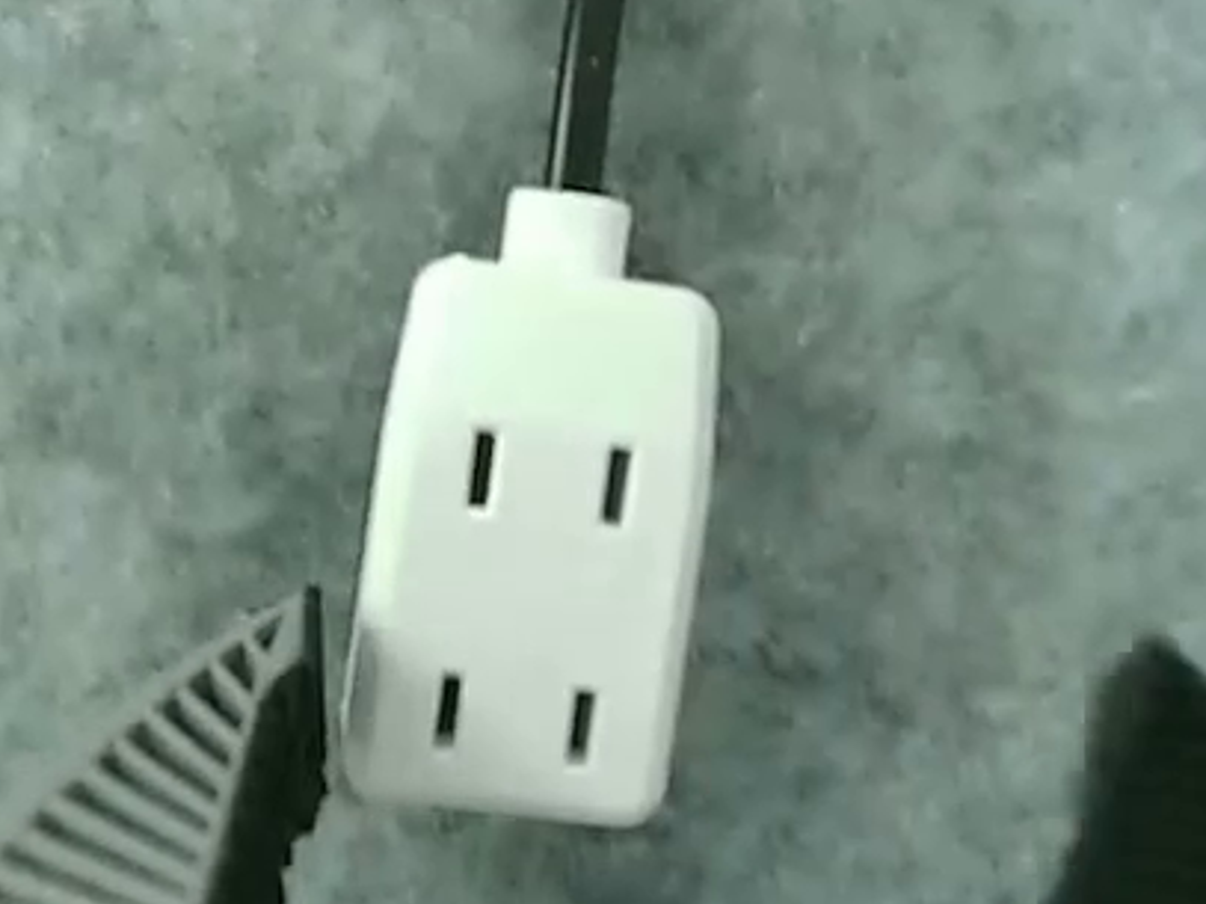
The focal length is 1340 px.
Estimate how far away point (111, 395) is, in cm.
13.4
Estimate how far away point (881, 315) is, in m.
0.144
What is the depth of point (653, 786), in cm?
12.2
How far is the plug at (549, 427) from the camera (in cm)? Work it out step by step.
Real size ≈ 5.7 cm
Endpoints: (497, 812), (581, 193)
Size in pixels = √((581 - 497)² + (812 - 193)²) = 625 px
Depth = focal length · real size / size in pixels = 1340 · 5.7 / 625 = 12.2 cm
